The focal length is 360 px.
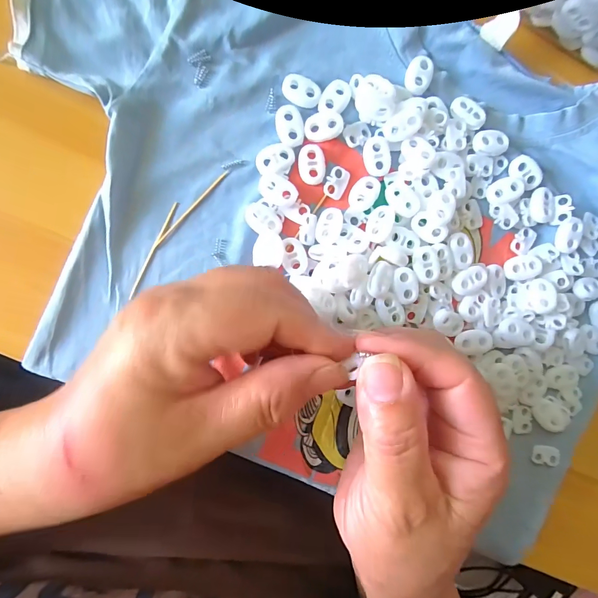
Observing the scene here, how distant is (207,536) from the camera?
199 millimetres

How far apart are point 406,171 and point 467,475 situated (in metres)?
0.164

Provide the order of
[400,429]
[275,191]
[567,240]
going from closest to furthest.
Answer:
1. [400,429]
2. [275,191]
3. [567,240]

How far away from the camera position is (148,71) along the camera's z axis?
0.200m

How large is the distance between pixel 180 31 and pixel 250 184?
0.089 metres

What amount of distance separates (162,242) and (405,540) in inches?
7.20

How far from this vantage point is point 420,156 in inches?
8.42

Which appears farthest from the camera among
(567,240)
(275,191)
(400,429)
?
(567,240)

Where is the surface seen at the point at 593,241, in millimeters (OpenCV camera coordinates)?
(193, -37, 239)

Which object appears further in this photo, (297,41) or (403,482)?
(297,41)

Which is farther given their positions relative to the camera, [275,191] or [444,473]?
[275,191]

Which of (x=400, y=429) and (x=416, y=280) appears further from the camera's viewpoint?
(x=416, y=280)

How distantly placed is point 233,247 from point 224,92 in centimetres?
8.7

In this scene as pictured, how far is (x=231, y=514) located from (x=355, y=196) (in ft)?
0.648

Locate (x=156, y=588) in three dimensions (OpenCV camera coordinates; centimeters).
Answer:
(-6.1, 12.4, 15.6)

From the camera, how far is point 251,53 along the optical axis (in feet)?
0.684

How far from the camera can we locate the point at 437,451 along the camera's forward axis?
0.142 m

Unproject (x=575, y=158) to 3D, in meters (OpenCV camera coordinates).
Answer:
(0.172, -0.088, 0.227)

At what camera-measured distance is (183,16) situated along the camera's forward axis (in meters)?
0.200

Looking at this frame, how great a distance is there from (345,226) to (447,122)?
88mm

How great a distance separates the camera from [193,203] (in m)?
0.209

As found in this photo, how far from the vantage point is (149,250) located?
0.207 metres

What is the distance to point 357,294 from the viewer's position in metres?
0.207
